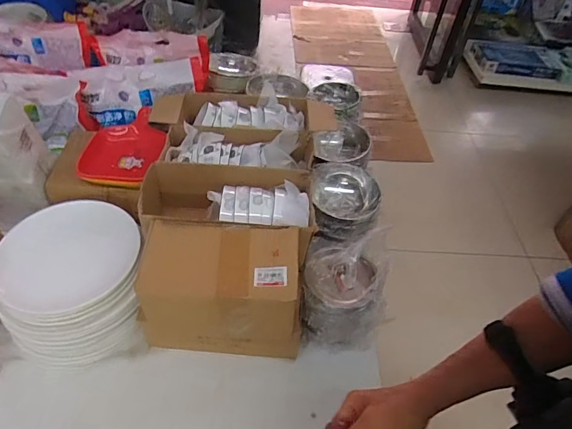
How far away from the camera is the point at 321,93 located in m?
1.08

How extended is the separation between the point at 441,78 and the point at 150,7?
1.72 meters

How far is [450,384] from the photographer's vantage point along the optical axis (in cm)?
45.3

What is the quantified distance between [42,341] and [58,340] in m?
0.03

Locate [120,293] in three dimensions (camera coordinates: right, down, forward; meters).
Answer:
(-0.268, 0.129, 0.680)

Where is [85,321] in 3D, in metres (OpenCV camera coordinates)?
(-0.321, 0.171, 0.672)

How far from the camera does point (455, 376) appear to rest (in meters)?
0.45

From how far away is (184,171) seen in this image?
0.74 metres

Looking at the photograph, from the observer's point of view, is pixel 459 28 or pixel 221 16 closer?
pixel 221 16

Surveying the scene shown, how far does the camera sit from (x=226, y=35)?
2.36m

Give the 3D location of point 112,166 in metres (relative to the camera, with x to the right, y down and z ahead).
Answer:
(-0.347, -0.096, 0.840)

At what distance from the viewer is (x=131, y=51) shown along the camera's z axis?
102.2cm

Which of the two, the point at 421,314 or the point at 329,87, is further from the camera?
the point at 421,314

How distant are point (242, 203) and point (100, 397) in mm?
395

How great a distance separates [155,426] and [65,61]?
906mm

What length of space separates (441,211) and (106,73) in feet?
4.65

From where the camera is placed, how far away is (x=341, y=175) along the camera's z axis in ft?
2.93

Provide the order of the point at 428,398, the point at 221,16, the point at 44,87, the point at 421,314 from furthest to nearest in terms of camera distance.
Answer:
the point at 221,16 → the point at 421,314 → the point at 44,87 → the point at 428,398

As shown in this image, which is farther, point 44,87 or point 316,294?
point 44,87

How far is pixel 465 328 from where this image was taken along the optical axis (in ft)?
5.50

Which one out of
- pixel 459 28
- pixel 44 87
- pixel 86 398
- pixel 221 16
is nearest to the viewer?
pixel 86 398

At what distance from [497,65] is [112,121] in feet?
7.32

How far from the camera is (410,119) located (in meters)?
2.25
